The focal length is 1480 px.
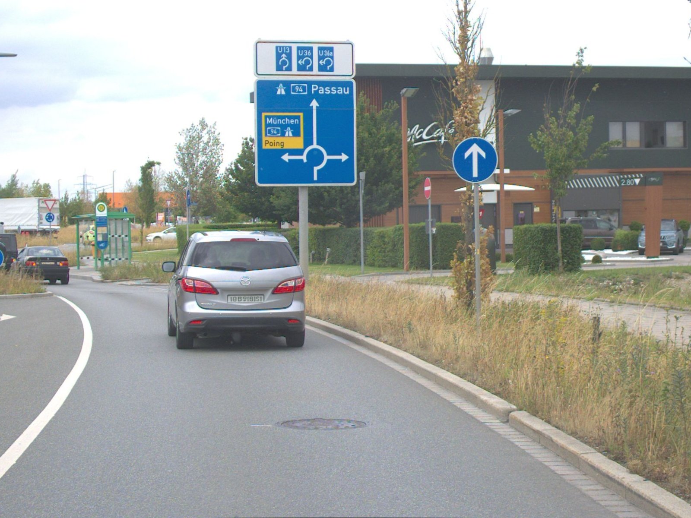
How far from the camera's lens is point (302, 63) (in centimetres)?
3590

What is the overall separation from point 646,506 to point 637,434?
1.03m

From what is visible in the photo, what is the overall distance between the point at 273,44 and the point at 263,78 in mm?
862

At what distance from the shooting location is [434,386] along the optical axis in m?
15.0

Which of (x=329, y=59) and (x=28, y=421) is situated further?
(x=329, y=59)

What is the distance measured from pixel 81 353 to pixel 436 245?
3029 cm

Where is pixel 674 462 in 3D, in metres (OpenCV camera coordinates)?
(1.91, 1.18, 8.60)

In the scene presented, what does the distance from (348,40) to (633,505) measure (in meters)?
28.8

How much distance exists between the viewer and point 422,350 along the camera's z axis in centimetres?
1804

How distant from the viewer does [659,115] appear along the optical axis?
78952mm

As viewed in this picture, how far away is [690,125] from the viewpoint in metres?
79.9

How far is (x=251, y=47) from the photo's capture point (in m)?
35.6

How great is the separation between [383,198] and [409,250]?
5325 mm

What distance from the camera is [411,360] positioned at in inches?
685

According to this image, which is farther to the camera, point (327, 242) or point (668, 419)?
point (327, 242)

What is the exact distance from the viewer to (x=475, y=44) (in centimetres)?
2052

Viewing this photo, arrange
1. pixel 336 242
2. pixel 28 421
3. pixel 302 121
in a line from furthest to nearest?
1. pixel 336 242
2. pixel 302 121
3. pixel 28 421

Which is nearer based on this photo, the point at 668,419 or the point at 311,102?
the point at 668,419

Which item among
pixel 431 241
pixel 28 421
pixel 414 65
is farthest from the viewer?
pixel 414 65

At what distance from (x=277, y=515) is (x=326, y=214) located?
49.4 meters

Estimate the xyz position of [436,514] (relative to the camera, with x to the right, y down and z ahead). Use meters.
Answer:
(0.50, 1.40, 8.17)

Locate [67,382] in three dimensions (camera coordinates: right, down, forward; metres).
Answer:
(-2.92, 1.29, 15.52)

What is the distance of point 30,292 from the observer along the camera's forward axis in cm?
3777
